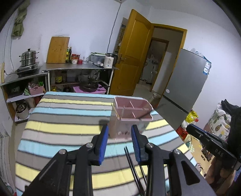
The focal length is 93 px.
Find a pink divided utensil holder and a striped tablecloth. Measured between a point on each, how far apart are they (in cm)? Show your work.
Pink divided utensil holder: at (130, 112), depth ≈ 34.5 cm
Striped tablecloth: at (64, 116), depth ≈ 36.2 cm
Offset across the image ≈ 28.6 cm
Depth offset = 36.2 − 34.5 = 1.7 cm
Distance = √(offset across the image² + depth offset²) = √(28.6² + 1.7²) = 28.7 cm
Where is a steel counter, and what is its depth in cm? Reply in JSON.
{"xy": [78, 67], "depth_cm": 109.1}
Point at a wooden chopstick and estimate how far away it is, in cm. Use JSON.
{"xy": [116, 112], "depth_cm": 30.9}
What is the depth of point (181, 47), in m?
1.244
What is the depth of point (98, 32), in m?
1.294
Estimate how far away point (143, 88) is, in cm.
332.1
